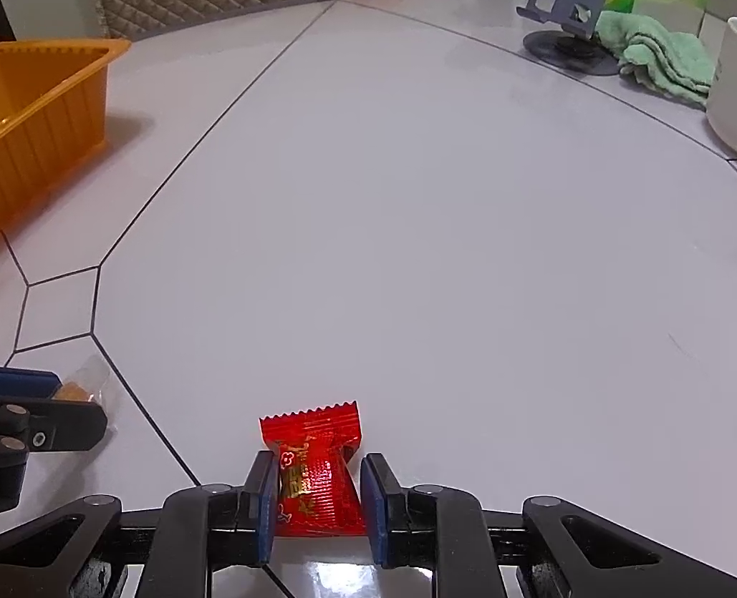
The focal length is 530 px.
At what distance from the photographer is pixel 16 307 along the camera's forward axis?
238 mm

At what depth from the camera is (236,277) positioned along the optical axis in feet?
0.796

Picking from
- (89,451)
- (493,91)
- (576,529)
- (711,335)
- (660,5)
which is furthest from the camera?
(660,5)

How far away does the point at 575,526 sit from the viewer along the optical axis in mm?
81

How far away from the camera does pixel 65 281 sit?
24.7 cm

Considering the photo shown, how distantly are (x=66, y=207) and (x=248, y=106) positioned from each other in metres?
0.139

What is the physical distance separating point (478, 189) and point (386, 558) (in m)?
0.218

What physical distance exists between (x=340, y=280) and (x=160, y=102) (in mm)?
237

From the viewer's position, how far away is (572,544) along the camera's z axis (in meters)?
0.072

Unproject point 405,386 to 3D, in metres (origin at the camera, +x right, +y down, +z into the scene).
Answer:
(0.014, 0.033, 0.203)

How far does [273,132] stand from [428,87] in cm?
11.4

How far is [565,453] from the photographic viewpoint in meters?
0.182

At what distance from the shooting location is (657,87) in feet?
1.157

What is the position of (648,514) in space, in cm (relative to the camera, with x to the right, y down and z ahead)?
(10.3, 7.5, 16.4)

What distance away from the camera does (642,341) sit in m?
0.212

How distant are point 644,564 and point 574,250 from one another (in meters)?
0.203

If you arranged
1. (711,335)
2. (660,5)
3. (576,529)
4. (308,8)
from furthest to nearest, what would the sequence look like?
(308,8), (660,5), (711,335), (576,529)

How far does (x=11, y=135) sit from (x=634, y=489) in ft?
1.145

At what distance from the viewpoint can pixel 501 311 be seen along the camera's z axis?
225 mm

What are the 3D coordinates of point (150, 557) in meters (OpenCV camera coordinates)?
(-0.031, 0.037, 0.066)

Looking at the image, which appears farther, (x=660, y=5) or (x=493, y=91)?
(x=660, y=5)

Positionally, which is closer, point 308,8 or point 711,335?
point 711,335

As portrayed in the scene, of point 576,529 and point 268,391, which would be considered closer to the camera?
point 576,529
